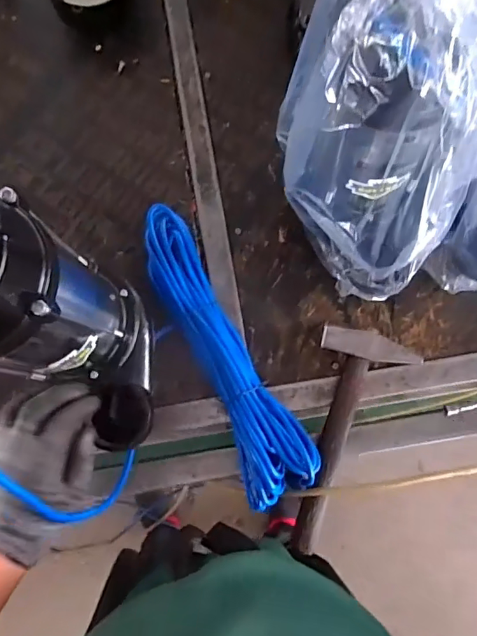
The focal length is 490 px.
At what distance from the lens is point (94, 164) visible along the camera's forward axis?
0.705 m

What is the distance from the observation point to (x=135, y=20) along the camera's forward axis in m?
0.745

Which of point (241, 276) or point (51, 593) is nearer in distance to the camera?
point (241, 276)

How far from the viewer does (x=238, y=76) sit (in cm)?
71.8

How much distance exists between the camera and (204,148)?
0.700 meters

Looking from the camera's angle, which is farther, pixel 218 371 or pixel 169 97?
pixel 169 97

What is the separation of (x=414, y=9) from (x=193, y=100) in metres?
0.449

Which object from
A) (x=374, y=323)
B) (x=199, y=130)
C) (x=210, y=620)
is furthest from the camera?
(x=199, y=130)

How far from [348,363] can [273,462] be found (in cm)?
15.3

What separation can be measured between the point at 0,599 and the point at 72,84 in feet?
2.163

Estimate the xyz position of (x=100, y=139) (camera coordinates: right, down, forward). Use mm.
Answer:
(-198, -257, 711)

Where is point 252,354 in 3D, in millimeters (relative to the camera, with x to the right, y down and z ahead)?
(19, 48, 645)

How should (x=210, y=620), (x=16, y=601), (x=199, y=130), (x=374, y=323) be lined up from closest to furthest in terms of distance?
(x=210, y=620) < (x=374, y=323) < (x=199, y=130) < (x=16, y=601)

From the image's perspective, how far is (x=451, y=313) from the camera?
0.642 meters

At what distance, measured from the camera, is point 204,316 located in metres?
0.613

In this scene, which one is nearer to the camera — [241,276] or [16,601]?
[241,276]

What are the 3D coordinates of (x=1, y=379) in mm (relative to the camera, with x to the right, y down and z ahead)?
(-310, 80, 655)

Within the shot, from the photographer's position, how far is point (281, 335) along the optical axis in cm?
64.8

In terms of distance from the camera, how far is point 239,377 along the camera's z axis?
59.0cm

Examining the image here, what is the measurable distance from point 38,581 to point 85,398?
3.349 feet

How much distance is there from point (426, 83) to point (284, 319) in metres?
0.369

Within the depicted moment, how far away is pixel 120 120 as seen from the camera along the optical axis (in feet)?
2.354

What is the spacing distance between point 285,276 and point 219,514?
925 mm
